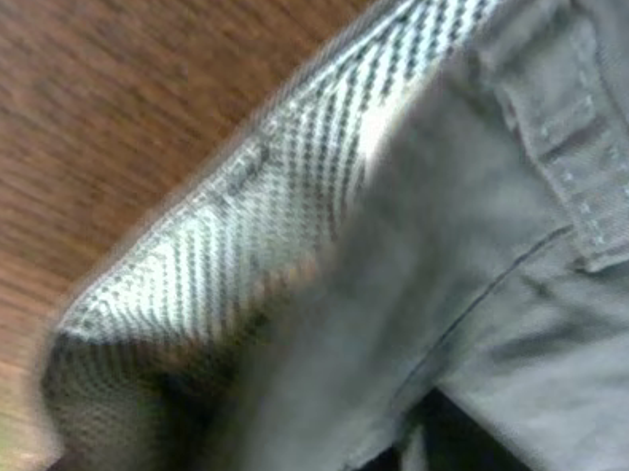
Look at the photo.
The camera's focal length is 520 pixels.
Prompt: Give the depth of the surface at <625, 80> relative to the camera.
Response: 7.8 cm

Prompt: Quick one: depth of the surface at <16, 417>?
Response: 9.3 cm

Prompt: Which sits closer to the camera, the surface at <249, 67> or the surface at <312, 301>, in this frame?
Response: The surface at <249, 67>

Prompt: What's the depth to the surface at <319, 174>?
Response: 7.5 cm

Prompt: Estimate depth: the surface at <118, 142>.
Response: 6.5 cm

